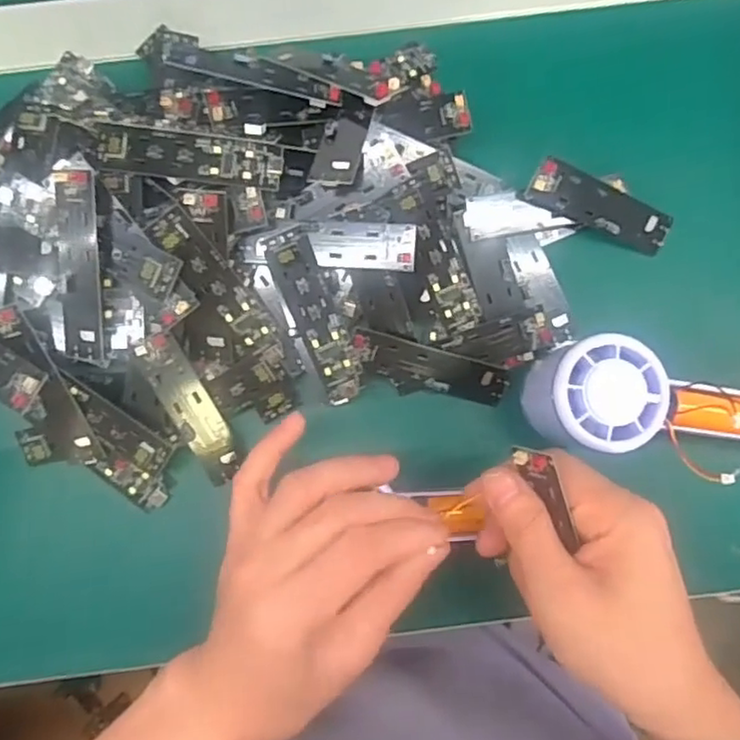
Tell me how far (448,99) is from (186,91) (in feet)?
0.474

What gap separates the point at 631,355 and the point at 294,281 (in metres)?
0.171

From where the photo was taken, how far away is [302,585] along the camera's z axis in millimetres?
257

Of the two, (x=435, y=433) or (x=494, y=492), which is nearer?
(x=494, y=492)

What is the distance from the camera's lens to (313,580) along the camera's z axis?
10.13 inches

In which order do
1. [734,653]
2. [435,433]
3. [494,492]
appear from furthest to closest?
[734,653] → [435,433] → [494,492]

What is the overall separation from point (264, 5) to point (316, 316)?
0.849 ft

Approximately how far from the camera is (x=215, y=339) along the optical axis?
343 millimetres

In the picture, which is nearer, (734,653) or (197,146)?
(197,146)

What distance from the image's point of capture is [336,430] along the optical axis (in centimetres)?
37.4

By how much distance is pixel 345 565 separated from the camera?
26.1 centimetres

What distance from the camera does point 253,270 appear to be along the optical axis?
0.346 metres

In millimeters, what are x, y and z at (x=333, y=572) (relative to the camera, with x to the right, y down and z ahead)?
(-14, 81, 259)

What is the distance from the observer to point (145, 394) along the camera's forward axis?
345mm

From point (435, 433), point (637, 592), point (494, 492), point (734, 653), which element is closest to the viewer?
point (637, 592)

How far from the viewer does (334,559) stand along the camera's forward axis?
26.1 centimetres

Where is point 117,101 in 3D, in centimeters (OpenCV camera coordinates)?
(-14.0, -14.9, 35.6)

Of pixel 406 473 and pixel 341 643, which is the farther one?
pixel 406 473

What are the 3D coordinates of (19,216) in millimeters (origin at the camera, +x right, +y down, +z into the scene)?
(-171, -74, 313)

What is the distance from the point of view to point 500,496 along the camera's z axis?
0.966ft

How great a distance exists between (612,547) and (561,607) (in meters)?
0.033

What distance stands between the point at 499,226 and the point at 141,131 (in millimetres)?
191

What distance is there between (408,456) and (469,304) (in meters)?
0.096
